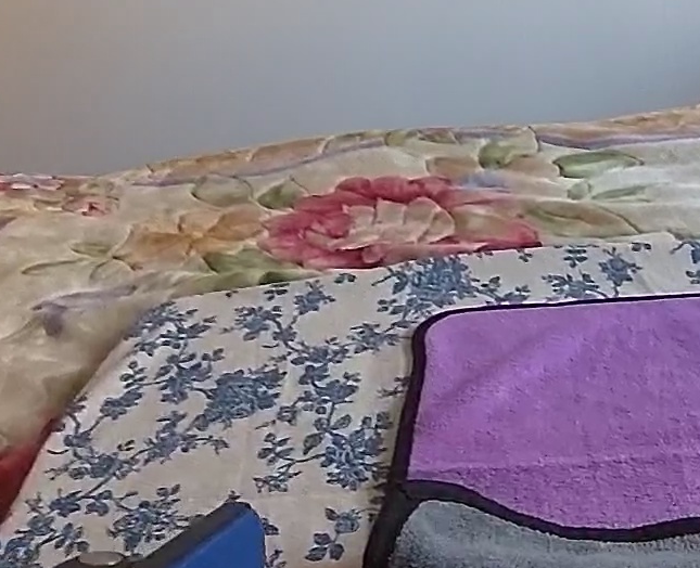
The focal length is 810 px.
For point (548, 455) and the blue-flowered cloth at (263, 387), whose distance to the camera is larger?
The blue-flowered cloth at (263, 387)
